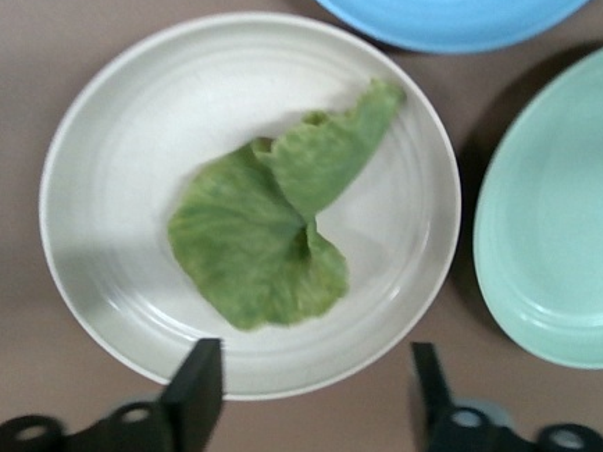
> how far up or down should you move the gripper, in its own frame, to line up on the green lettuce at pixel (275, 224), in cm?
up by 3.1 cm
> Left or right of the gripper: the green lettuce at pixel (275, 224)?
left
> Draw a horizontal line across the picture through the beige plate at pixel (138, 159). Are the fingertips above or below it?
below
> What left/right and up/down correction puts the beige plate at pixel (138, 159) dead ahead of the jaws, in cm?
left by 8.9 cm, up by 6.4 cm
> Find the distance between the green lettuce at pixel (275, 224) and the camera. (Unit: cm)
26.8 cm
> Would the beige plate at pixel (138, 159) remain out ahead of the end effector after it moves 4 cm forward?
yes
